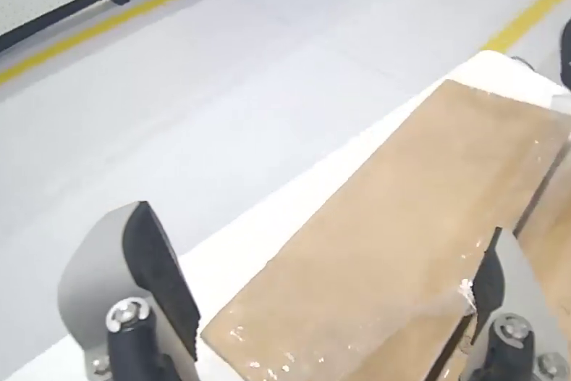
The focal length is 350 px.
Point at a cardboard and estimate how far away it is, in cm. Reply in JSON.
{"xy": [340, 327], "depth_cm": 20.0}
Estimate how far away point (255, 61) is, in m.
1.581
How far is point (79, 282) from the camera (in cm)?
8.2
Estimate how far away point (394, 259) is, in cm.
22.2
